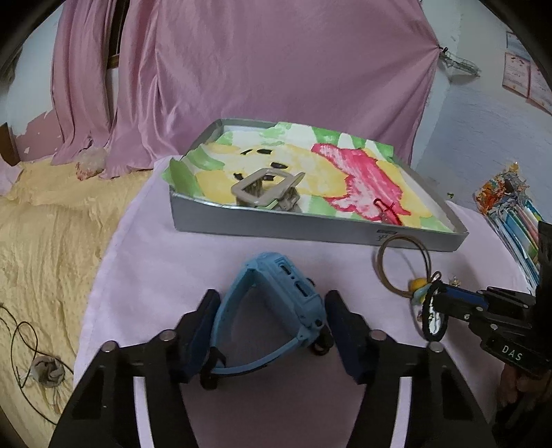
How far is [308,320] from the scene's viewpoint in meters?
0.094

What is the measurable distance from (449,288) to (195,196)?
246 mm

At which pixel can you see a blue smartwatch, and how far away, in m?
(276,300), 0.109 m

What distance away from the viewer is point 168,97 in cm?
62.5

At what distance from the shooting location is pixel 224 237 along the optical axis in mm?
169

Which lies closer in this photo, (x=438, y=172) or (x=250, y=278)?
(x=250, y=278)

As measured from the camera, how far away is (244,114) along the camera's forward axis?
0.793m

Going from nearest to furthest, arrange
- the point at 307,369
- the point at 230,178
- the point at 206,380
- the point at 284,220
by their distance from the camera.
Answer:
the point at 206,380
the point at 307,369
the point at 284,220
the point at 230,178

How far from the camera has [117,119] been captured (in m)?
0.682

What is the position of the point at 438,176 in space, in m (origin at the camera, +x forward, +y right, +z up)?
(1.004, 1.053, 0.404)

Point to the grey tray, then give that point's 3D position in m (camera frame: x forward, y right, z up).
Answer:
(311,234), at (0.172, 0.031, 0.004)

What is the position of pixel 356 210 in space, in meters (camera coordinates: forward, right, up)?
(0.227, 0.095, 0.034)

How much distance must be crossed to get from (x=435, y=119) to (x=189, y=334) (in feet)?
5.253

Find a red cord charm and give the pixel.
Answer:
(388, 212)

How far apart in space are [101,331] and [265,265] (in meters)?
0.116

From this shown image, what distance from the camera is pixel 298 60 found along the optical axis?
0.662 meters

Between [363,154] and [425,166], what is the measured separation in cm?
121.0

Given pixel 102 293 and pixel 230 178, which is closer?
pixel 102 293

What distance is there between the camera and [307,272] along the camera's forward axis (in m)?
0.160

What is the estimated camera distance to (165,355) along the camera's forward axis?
61 millimetres

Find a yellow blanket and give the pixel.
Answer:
(52,241)
